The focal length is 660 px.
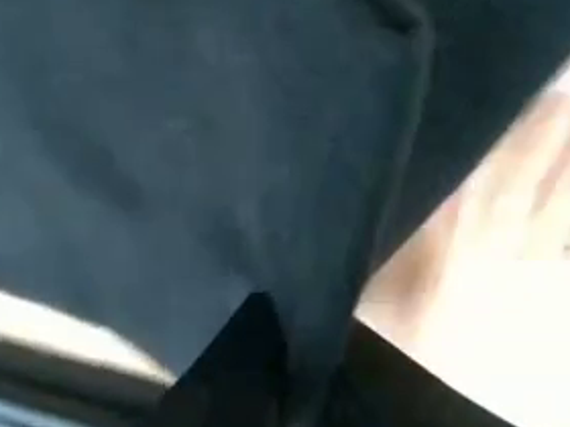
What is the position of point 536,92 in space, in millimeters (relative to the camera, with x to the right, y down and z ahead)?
(38, -19, 104)

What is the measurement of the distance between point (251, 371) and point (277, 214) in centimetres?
5.5

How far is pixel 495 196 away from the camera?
0.388 ft

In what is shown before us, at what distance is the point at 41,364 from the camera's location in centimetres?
19.7

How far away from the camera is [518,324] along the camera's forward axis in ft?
0.443

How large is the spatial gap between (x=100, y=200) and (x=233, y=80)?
4.8 cm

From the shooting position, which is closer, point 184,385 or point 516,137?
point 184,385

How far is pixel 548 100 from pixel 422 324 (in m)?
0.056

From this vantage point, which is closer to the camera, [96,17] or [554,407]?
[96,17]

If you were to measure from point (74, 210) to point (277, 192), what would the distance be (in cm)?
5.3

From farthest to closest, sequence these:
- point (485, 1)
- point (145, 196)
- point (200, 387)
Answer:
point (145, 196)
point (485, 1)
point (200, 387)

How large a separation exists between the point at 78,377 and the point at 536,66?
0.504 ft

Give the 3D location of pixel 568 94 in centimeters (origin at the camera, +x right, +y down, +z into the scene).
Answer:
(4.3, -1.8, 10.3)

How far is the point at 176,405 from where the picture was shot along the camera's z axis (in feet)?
0.221

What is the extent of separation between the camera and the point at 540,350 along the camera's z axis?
5.42 inches

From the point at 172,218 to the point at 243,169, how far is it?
0.077 feet

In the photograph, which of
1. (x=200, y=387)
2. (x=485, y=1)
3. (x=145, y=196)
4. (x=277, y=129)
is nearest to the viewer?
(x=200, y=387)

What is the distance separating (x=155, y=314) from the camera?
0.162 meters

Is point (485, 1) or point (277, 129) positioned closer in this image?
point (485, 1)

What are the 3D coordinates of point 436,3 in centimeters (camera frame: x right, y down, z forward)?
(2.2, -3.1, 9.9)

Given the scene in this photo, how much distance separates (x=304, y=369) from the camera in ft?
0.288

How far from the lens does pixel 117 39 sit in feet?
0.386

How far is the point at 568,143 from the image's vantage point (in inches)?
4.26
